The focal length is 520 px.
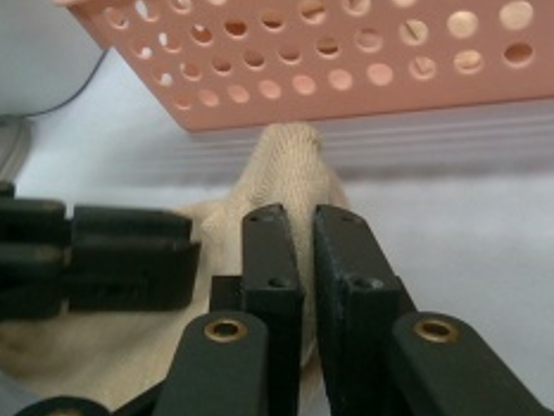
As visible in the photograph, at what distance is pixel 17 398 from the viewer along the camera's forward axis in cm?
19.4

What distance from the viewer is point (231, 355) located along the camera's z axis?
0.067 m

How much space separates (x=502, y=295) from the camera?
14.9 centimetres

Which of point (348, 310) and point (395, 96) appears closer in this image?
point (348, 310)

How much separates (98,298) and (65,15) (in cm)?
22.3

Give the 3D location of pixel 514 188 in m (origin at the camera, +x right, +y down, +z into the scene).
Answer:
(0.076, -0.006, 0.168)

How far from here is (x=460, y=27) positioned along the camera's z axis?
166 mm

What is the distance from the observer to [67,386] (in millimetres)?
169

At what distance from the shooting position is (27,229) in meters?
0.157

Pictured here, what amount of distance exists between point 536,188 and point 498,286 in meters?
0.036

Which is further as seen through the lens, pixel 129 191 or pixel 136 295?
pixel 129 191

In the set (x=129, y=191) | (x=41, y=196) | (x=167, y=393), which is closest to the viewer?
(x=167, y=393)

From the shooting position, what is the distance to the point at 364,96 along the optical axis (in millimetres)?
201

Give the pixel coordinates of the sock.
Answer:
[281,165]

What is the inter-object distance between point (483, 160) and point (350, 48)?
6.0cm

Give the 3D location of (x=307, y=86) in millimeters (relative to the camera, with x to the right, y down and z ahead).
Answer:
(12, -47, 204)

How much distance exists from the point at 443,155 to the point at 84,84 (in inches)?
9.21

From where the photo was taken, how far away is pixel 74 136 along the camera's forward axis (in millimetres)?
294
